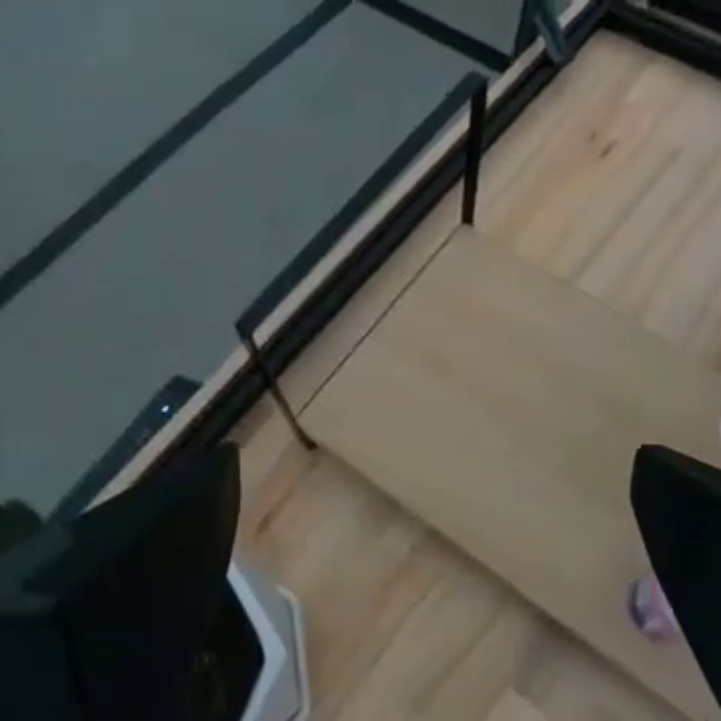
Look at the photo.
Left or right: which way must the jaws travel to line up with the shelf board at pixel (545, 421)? right
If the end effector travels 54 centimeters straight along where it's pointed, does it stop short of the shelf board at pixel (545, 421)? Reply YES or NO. NO.
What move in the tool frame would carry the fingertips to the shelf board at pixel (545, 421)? 9.0 centimeters right, 12.1 centimeters down, 28.5 centimeters forward.
